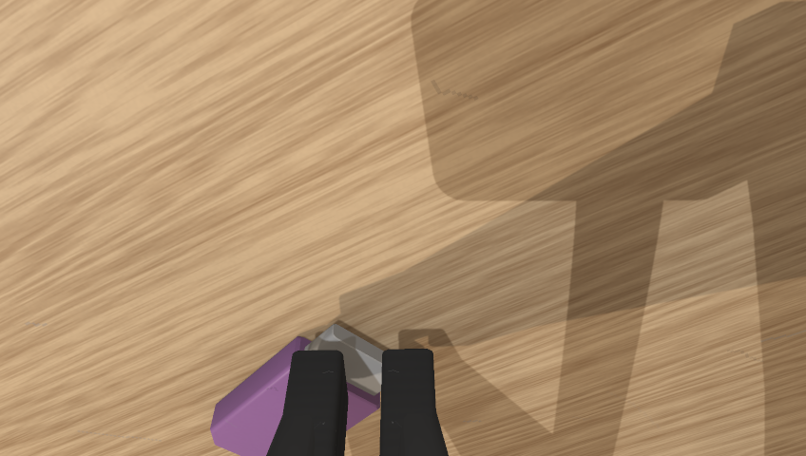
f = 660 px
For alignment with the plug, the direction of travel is left.
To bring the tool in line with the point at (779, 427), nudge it right.
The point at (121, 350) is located 5.7 centimetres from the end effector's fingertips.
